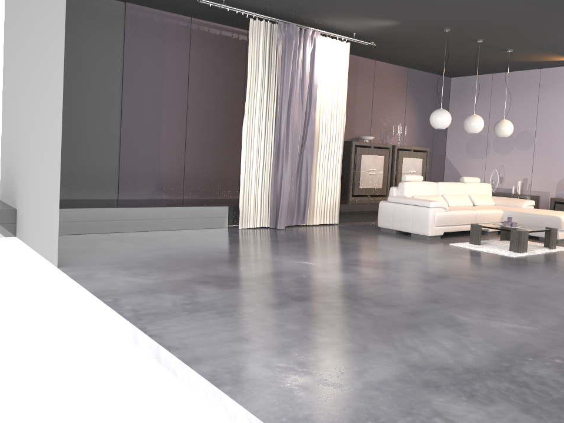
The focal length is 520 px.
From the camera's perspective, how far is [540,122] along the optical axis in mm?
10024

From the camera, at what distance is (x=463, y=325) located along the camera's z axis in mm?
3382

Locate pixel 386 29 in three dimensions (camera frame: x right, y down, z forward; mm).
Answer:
(1555, -2713, 7668)

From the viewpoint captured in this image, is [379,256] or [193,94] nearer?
[379,256]

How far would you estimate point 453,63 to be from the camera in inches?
392

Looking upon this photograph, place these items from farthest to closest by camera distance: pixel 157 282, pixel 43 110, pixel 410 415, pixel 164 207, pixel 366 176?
pixel 366 176, pixel 164 207, pixel 43 110, pixel 157 282, pixel 410 415

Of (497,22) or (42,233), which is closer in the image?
(42,233)

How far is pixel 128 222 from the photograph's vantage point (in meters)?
6.33

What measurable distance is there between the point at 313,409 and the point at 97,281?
7.78ft

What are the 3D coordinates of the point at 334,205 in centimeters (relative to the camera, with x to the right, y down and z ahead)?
(83, -9, 818)

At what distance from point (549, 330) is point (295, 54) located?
504 cm

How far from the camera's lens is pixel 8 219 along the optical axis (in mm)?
5515

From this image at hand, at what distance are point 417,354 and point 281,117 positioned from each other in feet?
16.1

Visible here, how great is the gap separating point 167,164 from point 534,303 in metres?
5.29

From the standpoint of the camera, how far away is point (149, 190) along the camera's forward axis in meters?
7.50

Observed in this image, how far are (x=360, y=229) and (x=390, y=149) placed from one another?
2.78 meters

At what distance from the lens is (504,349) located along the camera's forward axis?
299 centimetres

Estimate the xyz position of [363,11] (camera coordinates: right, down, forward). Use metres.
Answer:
(1.08, -2.65, 6.80)

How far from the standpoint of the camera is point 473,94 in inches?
438

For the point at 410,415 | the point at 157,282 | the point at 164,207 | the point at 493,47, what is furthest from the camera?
the point at 493,47

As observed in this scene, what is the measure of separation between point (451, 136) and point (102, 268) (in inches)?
362

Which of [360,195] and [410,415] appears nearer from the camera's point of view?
[410,415]

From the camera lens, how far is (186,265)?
4668 millimetres
